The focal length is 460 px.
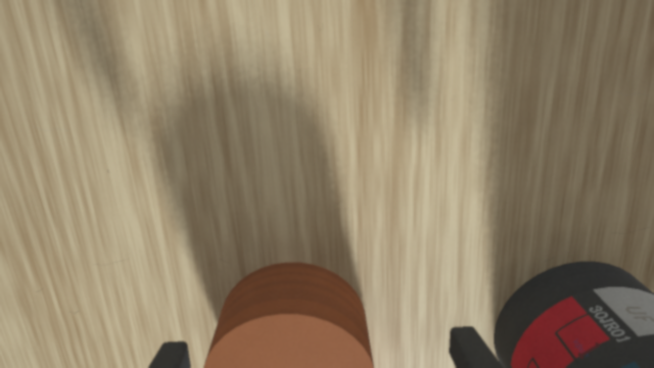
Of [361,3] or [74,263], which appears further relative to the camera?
[74,263]

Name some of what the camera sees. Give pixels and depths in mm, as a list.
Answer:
- cylinder [291, 321]: 122 mm

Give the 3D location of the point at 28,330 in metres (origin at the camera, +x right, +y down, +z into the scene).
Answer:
(-0.098, 0.048, 0.153)

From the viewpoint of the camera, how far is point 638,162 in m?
0.136

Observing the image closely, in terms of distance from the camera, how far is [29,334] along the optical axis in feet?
0.503

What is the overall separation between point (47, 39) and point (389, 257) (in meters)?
0.113

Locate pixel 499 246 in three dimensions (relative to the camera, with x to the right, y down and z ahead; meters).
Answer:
(0.054, 0.020, 0.145)

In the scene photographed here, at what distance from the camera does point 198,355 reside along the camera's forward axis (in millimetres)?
158

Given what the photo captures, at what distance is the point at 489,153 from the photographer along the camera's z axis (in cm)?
13.4

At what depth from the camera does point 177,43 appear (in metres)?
0.122

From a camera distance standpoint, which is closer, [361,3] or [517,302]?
[361,3]

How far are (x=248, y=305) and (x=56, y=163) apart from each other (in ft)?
0.224

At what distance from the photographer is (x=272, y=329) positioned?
0.122m

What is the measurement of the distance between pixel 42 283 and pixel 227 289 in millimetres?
58

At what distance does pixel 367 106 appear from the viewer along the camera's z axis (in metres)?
0.129

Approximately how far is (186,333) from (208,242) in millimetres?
35

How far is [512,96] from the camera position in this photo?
0.129 m
